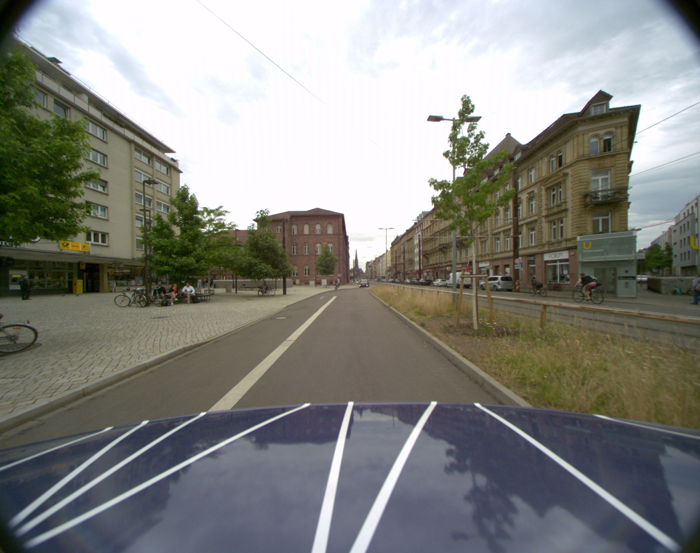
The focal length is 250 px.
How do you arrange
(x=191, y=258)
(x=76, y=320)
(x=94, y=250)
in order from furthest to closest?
(x=94, y=250) > (x=191, y=258) > (x=76, y=320)

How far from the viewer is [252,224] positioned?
21.9 metres

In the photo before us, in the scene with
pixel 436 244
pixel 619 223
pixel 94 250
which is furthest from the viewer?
pixel 436 244

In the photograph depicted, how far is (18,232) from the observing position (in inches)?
193

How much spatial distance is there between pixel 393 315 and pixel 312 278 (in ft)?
159

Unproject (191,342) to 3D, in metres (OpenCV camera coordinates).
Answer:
(-4.35, 1.71, 6.67)

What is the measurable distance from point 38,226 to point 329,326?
25.4 ft

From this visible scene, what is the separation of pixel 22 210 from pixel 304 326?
6995 millimetres

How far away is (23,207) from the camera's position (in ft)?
16.6

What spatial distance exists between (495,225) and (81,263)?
160 feet

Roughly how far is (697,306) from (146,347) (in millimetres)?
24504

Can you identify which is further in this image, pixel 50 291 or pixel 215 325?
pixel 50 291

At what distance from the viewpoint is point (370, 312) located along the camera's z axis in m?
11.8

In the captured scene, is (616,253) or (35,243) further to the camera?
(616,253)

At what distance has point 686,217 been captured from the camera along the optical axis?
49191 mm

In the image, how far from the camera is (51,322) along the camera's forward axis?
9.70 metres

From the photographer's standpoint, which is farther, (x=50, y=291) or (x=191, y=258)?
(x=50, y=291)

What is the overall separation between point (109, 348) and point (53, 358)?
0.91 m

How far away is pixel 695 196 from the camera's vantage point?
46.0m

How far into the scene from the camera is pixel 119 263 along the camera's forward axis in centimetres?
2602

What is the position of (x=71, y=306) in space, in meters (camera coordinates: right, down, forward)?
(-16.34, 1.59, 14.35)

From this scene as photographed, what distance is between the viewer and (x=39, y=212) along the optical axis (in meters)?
5.16

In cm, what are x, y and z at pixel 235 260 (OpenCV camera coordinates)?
(-984, -158, 2084)
